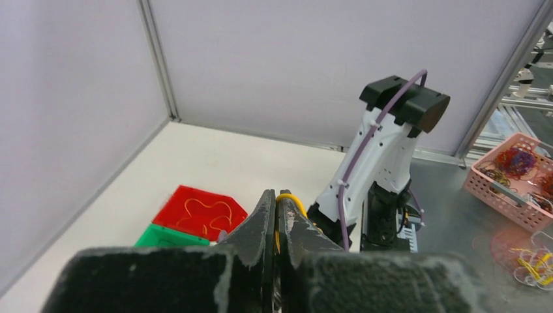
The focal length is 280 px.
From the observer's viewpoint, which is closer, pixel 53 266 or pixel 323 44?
pixel 53 266

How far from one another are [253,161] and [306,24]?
1.385 feet

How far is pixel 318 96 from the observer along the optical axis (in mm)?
904

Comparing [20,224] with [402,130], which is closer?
[402,130]

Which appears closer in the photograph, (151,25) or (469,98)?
(469,98)

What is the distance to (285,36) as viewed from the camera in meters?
0.802

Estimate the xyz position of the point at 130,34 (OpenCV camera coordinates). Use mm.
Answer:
(-437, -356, 812)

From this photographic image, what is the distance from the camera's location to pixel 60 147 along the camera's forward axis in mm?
661

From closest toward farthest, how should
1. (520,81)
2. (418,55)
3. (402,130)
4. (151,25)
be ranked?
(402,130) < (418,55) < (151,25) < (520,81)

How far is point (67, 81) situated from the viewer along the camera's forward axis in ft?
2.136

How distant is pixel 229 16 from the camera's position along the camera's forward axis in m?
0.802

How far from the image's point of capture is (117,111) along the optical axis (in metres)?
0.815

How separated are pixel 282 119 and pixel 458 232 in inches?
24.44

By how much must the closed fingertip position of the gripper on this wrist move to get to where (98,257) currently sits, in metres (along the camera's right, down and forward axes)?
(-0.020, -0.007, -0.116)

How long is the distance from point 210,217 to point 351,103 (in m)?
0.546

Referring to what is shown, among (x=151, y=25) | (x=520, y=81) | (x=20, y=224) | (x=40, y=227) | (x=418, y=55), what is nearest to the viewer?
(x=20, y=224)

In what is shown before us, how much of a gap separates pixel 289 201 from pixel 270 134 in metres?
0.934

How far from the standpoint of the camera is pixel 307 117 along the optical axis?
0.963m

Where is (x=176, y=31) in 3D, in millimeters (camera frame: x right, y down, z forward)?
(-326, -391, 871)

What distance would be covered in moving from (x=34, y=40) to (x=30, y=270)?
48.9 cm

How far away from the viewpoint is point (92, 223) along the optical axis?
702 mm

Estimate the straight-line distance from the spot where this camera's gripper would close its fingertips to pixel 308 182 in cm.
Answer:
67.6

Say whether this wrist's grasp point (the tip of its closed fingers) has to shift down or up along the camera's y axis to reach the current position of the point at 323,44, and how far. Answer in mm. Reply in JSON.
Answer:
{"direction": "up", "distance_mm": 338}

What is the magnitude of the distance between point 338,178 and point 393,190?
23.8 centimetres

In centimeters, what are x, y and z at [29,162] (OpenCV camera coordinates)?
(-53.9, 1.0, 59.6)

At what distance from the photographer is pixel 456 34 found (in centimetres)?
69.6

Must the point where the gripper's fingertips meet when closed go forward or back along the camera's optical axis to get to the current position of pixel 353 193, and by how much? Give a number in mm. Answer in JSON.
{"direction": "forward", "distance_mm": 272}
